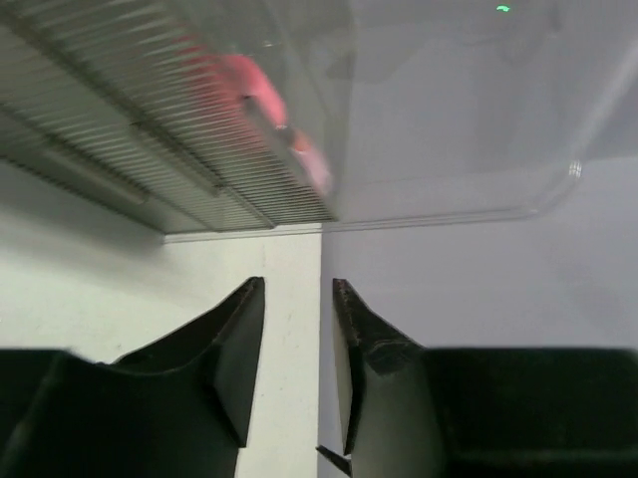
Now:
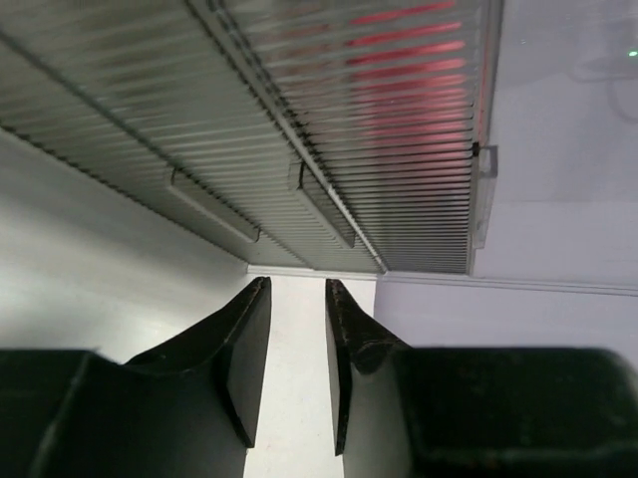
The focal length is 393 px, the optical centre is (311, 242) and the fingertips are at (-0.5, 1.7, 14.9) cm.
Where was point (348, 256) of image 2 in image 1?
[235, 214]
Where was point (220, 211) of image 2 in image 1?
[108, 178]
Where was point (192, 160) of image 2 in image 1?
[58, 129]
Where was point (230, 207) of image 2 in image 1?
[112, 172]
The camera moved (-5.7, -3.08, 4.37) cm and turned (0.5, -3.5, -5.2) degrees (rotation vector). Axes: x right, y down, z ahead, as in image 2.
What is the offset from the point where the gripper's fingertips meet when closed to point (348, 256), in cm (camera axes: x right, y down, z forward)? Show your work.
Match in image 1: (235, 214)
Lens distortion: small
With the camera's turn undone = (235, 214) rotated by (-0.5, 3.5, 5.2) degrees = (262, 212)
Shift in x = 262 - 348 = -86 px
Pixels from centre = 262 - 311 = -49 px
Depth = (focal length * move right - pixels from centre * move ahead) / shift = (393 * (-5.7) - (-49) * 4.37) / (-86) = (-2240.1 - (-214.13)) / (-86) = -2025.97 / (-86) = 23.6 cm
Right of the camera = (x - centre x) * depth / focal length = (348 - 311) * 23.6 / 393 = 2.2 cm
Down from the camera = (y - centre y) * depth / focal length = (256 - 242) * 23.6 / 393 = 0.8 cm
From the fingertips = (right, down, depth) - fingertips = (2.2, 0.8, 23.6) - (-0.5, 1.7, 14.9) = (2.7, -0.9, 8.7) cm
Is that point where the fingertips would close? no
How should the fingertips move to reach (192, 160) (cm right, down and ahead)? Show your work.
Match in image 1: (58, 129)
Lens distortion: small
With the camera's turn undone = (58, 129) rotated by (-0.5, 3.5, 5.2) degrees = (102, 116)
Shift in x = 102 - 192 = -90 px
Pixels from centre = 102 - 311 = -209 px
Depth = (focal length * move right - pixels from centre * move ahead) / shift = (393 * (-5.7) - (-209) * 4.37) / (-90) = (-2240.1 - (-913.33)) / (-90) = -1326.77 / (-90) = 14.7 cm
Right of the camera = (x - centre x) * depth / focal length = (192 - 311) * 14.7 / 393 = -4.5 cm
Down from the camera = (y - centre y) * depth / focal length = (160 - 242) * 14.7 / 393 = -3.1 cm
From the fingertips = (right, down, depth) - fingertips = (-4.5, -3.1, 14.7) - (-0.5, 1.7, 14.9) = (-4.0, -4.8, -0.2) cm
Is that point where the fingertips would close? no
